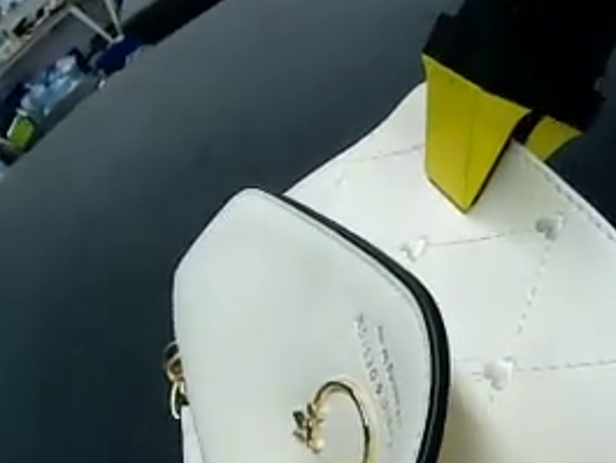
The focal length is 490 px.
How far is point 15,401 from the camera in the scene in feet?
0.882

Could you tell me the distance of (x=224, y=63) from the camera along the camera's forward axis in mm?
424

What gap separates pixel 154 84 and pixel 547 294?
1.537 feet

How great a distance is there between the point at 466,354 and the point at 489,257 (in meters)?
0.027

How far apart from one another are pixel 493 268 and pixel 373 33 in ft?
0.859

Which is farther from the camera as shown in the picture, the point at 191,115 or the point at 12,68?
the point at 12,68

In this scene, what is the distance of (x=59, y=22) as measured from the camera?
13.132 feet

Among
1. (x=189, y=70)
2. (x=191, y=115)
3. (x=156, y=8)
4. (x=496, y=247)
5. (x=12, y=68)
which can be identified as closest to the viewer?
(x=496, y=247)

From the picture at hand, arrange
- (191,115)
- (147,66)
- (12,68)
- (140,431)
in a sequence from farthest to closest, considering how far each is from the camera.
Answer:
(12,68) > (147,66) > (191,115) > (140,431)

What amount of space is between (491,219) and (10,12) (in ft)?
17.586

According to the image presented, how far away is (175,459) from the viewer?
0.595 feet

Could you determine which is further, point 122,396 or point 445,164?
point 122,396

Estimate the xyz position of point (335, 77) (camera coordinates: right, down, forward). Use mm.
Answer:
(16, -101, 311)

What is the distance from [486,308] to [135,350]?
180 mm

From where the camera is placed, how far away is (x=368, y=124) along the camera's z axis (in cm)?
26.1

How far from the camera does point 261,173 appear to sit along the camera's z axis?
0.276 meters

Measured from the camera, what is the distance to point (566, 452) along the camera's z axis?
3.52 inches

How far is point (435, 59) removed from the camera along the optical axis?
119 millimetres

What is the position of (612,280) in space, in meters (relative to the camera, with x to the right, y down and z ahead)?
(0.071, 0.009, 0.100)

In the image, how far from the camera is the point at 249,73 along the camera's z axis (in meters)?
0.379

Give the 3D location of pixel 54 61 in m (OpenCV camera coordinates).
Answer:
(-2.474, -1.771, 4.187)

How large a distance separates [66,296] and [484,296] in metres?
0.280
